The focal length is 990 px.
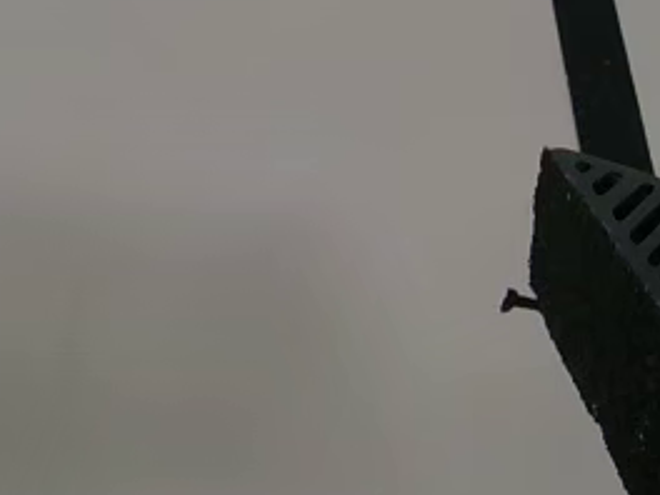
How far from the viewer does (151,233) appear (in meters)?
0.315

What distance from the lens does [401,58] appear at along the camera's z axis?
36.3 cm

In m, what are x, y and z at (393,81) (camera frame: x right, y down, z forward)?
(0.023, -0.061, 0.357)

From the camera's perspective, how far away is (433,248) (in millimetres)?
318

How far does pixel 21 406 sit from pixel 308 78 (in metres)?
0.154

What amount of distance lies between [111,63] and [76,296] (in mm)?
99

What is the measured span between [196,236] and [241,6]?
0.108 meters

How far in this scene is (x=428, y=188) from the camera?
331mm

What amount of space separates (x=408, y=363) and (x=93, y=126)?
13.8 centimetres

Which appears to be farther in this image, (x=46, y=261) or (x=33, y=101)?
(x=33, y=101)

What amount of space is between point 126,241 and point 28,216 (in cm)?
3.4

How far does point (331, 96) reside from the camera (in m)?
0.351

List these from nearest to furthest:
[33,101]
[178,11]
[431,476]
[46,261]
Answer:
[431,476] → [46,261] → [33,101] → [178,11]

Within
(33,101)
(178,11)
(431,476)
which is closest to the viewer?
(431,476)

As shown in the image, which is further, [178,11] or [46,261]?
[178,11]

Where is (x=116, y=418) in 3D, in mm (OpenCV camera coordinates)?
(-61, 49, 280)

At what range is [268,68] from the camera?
35.8cm

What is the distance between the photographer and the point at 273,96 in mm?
350

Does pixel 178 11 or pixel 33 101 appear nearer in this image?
pixel 33 101

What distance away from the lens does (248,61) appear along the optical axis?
35.9 centimetres

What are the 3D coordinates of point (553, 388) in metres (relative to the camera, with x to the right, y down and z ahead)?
(0.065, 0.041, 0.294)

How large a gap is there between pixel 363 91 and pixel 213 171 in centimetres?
6.4

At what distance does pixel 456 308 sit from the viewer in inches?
12.07
